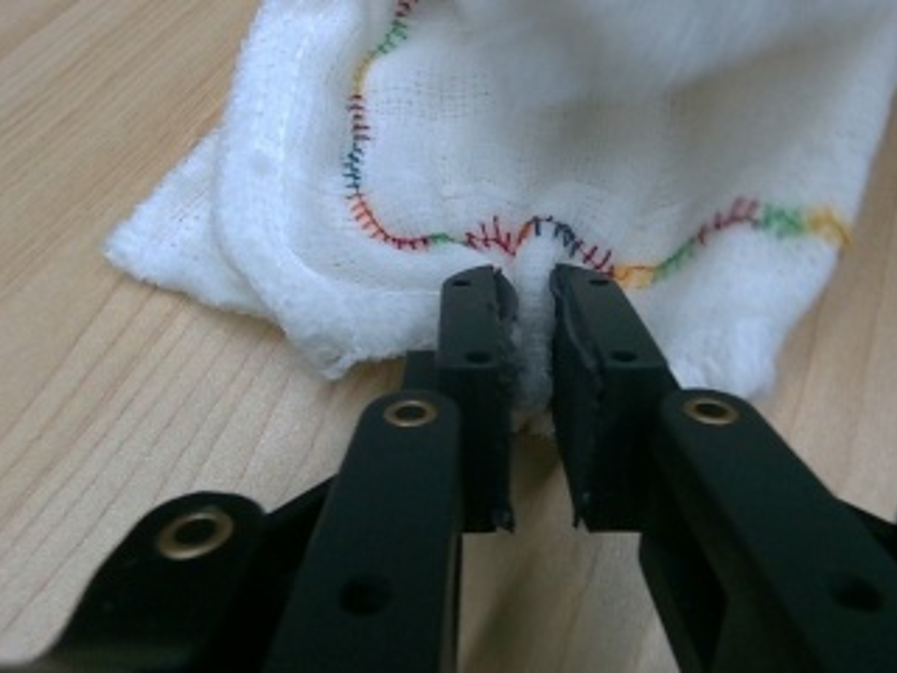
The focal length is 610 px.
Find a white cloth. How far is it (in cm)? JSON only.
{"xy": [620, 127], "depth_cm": 10.2}
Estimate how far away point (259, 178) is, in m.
0.10
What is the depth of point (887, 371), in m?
0.11
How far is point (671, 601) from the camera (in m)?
0.07
